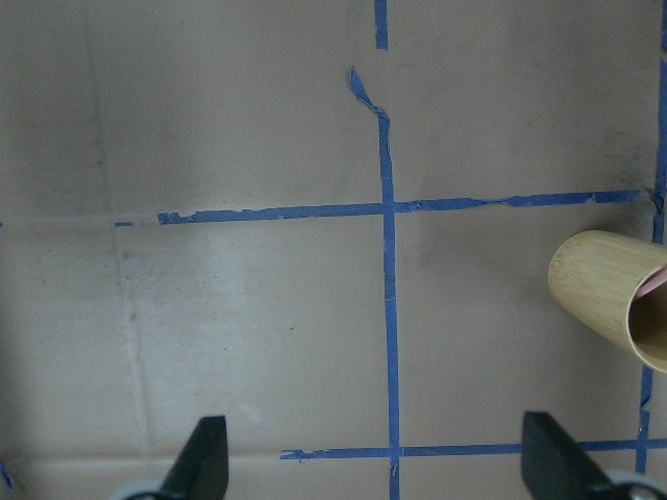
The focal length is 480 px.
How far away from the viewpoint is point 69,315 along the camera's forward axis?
45.7 centimetres

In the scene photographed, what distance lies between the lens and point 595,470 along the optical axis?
112mm

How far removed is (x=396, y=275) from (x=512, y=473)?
228 mm

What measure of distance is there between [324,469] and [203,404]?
0.14 metres

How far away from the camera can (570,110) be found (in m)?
0.41

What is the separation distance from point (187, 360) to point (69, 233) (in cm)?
16.0

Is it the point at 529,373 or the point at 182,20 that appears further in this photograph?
the point at 529,373

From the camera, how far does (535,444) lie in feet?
0.45

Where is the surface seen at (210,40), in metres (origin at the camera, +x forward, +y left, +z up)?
(0.409, 0.110, 0.176)

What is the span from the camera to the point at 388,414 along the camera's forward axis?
1.514 ft

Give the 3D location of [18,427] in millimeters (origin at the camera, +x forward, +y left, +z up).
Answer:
(480, 323, -182)

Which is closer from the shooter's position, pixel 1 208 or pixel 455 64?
pixel 455 64

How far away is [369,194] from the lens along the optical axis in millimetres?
427

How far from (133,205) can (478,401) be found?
0.37m

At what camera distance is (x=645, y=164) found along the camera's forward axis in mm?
413

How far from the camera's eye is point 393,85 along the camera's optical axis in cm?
41.0

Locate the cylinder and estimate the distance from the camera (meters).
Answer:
[616, 308], 0.319 meters
